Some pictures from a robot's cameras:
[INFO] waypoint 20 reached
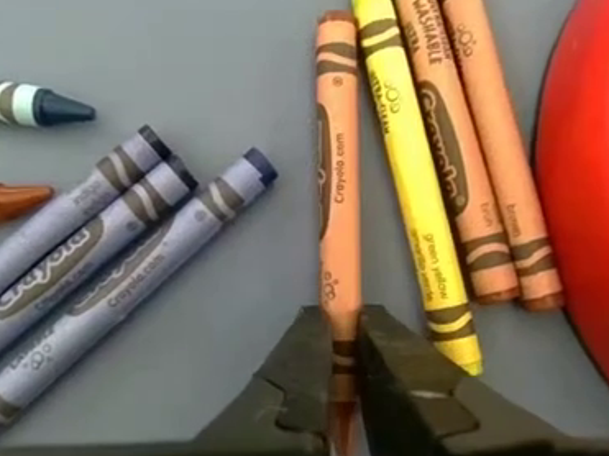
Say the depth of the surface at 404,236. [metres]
0.113
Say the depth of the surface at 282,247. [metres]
0.113
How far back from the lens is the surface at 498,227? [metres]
0.108
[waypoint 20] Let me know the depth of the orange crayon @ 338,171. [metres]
0.107
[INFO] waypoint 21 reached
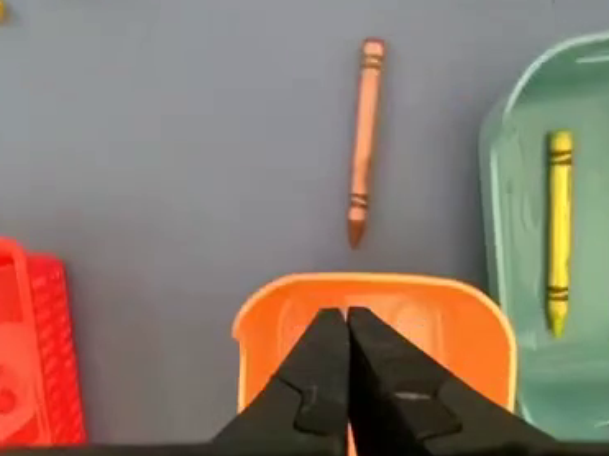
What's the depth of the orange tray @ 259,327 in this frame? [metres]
0.223
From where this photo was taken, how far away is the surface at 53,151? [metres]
0.245
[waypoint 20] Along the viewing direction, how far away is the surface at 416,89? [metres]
0.115
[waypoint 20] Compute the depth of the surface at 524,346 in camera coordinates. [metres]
0.111
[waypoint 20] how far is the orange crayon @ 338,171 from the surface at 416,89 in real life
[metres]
0.025
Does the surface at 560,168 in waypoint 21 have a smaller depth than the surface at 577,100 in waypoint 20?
no
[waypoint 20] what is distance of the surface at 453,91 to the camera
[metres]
0.111
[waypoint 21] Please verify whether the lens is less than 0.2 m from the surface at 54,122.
no
